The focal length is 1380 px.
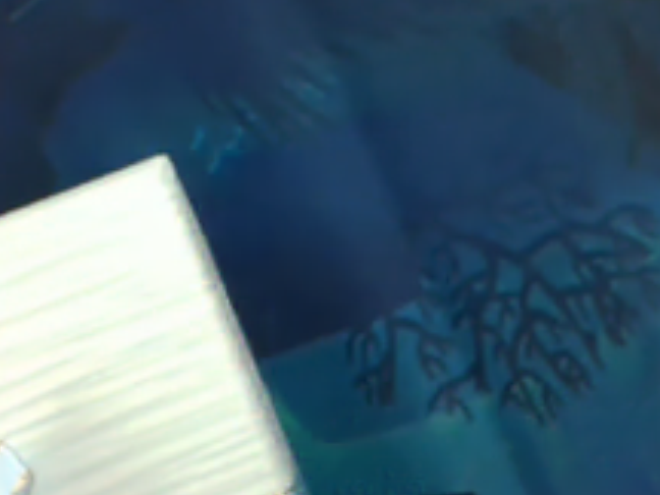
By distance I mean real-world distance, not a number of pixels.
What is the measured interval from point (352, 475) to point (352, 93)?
9.2 cm

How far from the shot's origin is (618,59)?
0.313 m

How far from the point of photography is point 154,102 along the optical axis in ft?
1.096

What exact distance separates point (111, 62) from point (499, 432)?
129 mm

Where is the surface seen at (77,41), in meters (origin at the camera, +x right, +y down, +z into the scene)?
(-0.061, -0.050, 0.336)

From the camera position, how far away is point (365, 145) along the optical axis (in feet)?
1.070

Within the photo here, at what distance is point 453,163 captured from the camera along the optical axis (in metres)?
0.323

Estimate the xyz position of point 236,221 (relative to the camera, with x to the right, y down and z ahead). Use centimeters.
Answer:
(-2.2, -0.6, 33.4)

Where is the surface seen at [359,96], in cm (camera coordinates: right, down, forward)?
(0.7, -3.6, 32.5)

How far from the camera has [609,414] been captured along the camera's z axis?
323 millimetres

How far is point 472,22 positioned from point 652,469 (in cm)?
11.2

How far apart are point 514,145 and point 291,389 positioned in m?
0.080

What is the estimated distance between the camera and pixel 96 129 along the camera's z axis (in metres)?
0.338

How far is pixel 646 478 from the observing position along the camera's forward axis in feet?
1.061

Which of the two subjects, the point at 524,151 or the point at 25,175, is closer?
the point at 524,151

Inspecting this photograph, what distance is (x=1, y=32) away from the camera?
0.339 metres

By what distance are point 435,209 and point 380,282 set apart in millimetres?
22

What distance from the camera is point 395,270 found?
328 mm
